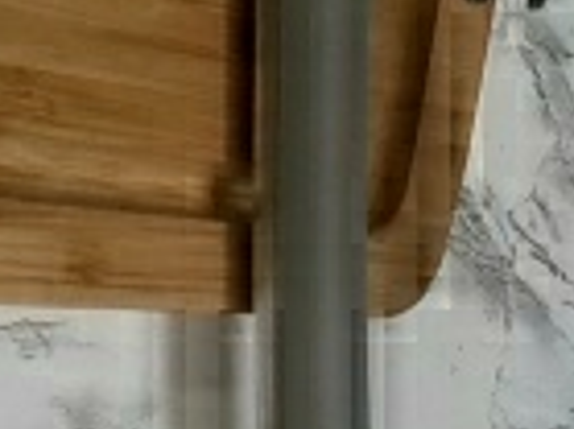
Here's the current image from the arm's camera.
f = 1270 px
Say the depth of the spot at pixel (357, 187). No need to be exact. Measured from the camera, the spot at pixel (357, 187) is 19 cm away.
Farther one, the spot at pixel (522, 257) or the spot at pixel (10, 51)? Of the spot at pixel (522, 257) and the spot at pixel (10, 51), the one with the larger depth is the spot at pixel (522, 257).
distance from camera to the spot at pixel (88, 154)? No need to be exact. From the lens, the spot at pixel (88, 154) is about 18 cm away.
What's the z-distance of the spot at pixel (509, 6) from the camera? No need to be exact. The distance between the lens and the spot at pixel (509, 6) is 28 cm.
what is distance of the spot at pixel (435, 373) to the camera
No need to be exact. As far as I can tell, the spot at pixel (435, 373) is 26 cm from the camera.
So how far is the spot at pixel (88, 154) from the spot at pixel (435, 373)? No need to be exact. The spot at pixel (88, 154) and the spot at pixel (435, 373) are 11 cm apart.
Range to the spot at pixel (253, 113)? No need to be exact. The distance from the camera to the spot at pixel (253, 113) is 20 cm.
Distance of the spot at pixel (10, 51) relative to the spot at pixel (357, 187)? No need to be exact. distance from the spot at pixel (357, 187) to the spot at pixel (10, 51) is roughly 6 cm
